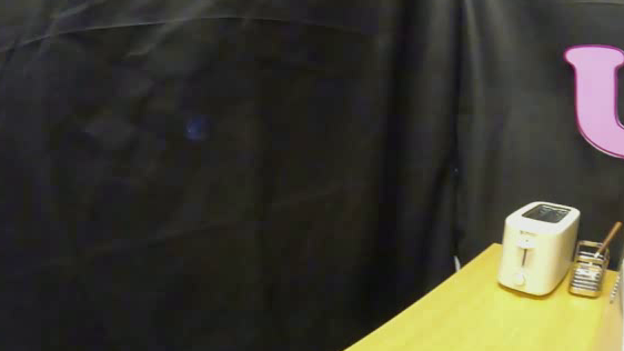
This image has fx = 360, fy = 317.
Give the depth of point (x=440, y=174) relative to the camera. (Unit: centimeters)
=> Roughly 87.4 cm.
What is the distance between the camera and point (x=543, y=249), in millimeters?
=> That's 521 mm.
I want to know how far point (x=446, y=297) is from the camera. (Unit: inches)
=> It's 22.8 in away.
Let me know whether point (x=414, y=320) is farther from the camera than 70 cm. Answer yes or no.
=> no
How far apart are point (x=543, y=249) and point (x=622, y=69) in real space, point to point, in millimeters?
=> Roughly 506 mm.
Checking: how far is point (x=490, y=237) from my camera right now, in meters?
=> About 0.854 m.
